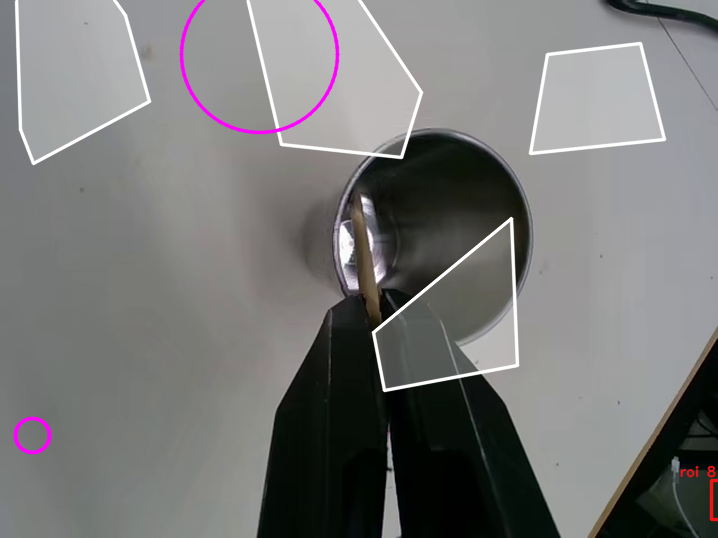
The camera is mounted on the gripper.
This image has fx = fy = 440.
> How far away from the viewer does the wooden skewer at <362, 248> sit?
Depth: 0.115 m.
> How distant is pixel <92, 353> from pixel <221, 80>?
Just about 0.132 m.
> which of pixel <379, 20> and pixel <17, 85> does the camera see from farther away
Pixel <379, 20> sits farther back.
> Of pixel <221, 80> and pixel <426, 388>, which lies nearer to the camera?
Pixel <426, 388> is closer to the camera.
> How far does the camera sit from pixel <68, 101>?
Maybe 0.179 m.
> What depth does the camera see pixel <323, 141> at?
0.216 m from the camera.
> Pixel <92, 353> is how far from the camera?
I'd say 0.183 m.
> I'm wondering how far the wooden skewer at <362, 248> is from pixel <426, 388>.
Roughly 0.056 m in a straight line.
